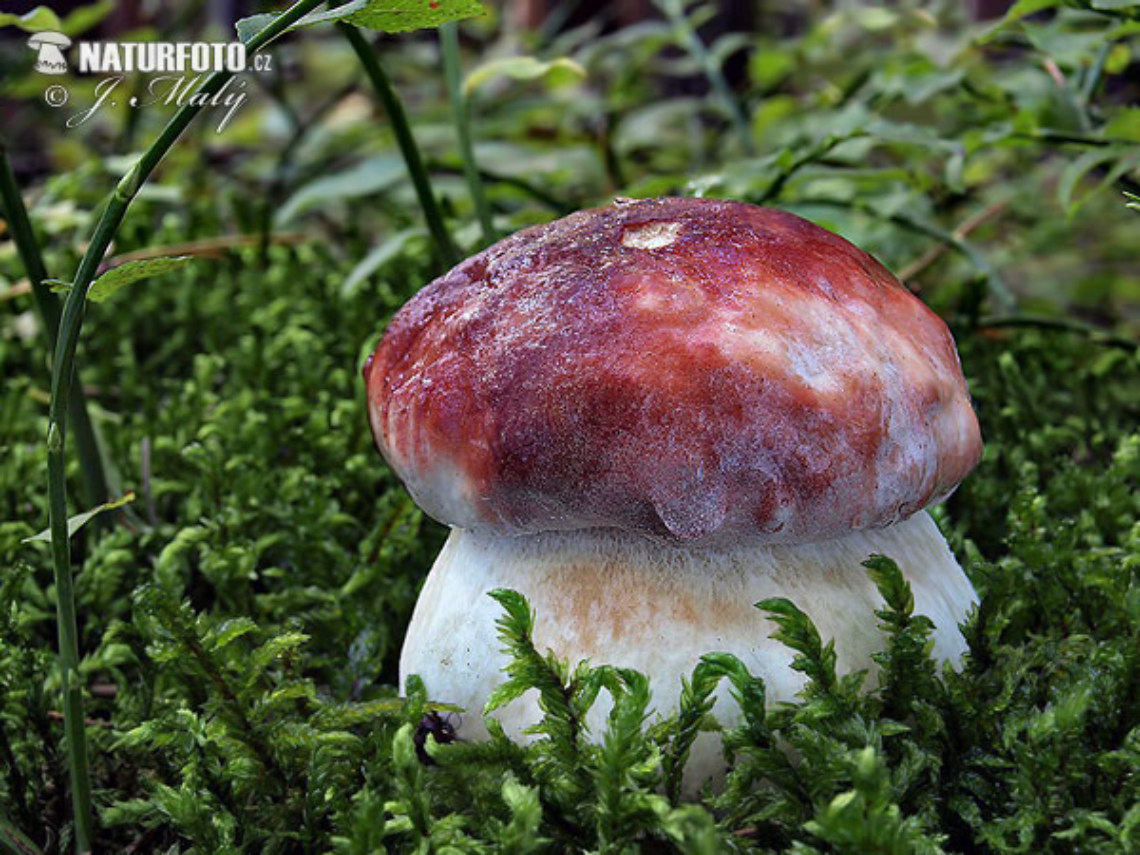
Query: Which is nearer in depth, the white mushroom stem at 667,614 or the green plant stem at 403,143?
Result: the white mushroom stem
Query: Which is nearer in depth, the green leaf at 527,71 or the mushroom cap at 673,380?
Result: the mushroom cap
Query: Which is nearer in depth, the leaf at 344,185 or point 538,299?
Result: point 538,299
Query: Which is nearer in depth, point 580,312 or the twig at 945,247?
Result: point 580,312
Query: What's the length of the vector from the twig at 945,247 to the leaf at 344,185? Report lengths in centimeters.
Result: 12.7 centimeters
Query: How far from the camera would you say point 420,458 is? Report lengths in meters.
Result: 0.193 meters
